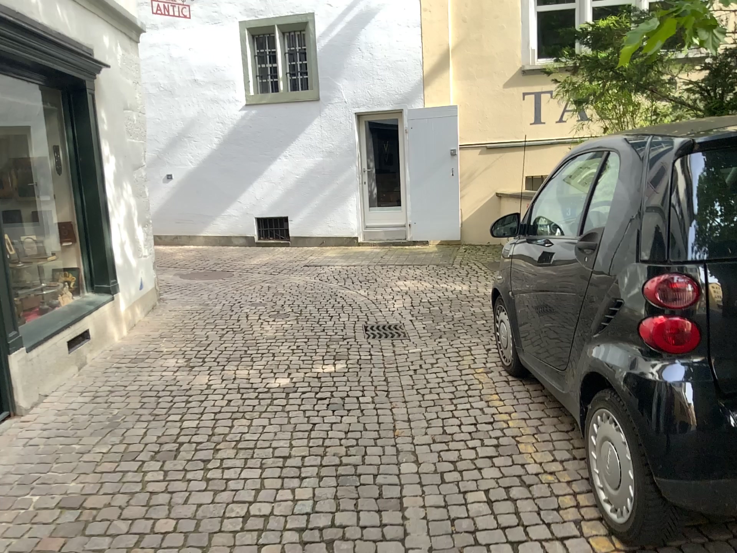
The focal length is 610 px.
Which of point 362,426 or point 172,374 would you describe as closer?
point 362,426

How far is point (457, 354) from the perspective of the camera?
4.85m

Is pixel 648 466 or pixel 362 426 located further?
pixel 362 426

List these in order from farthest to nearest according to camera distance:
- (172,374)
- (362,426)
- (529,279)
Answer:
(172,374) > (362,426) > (529,279)

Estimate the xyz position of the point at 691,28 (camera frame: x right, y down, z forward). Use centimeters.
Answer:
(166, -125, 309)

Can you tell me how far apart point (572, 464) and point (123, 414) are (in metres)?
2.57

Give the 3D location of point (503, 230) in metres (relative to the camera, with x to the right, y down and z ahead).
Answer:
(0.83, -0.27, 3.57)

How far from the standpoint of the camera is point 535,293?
3.25 meters

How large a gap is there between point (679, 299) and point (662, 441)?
0.46m

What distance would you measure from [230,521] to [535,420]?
1.79 metres

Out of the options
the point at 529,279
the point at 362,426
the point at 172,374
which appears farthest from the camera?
the point at 172,374

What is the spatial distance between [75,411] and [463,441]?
2.34 m

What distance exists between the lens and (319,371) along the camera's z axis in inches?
179

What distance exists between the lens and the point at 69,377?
4293mm

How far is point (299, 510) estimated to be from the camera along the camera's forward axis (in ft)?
8.71

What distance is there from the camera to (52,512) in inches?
104

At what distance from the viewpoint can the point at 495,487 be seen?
277 cm

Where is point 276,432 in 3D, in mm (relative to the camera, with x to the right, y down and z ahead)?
(-485, 876, 3449)

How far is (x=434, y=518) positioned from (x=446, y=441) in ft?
2.45

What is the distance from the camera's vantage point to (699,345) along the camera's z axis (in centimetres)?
197

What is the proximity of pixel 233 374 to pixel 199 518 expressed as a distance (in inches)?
76.1

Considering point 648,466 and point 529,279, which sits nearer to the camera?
point 648,466

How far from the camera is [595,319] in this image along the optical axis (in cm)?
263
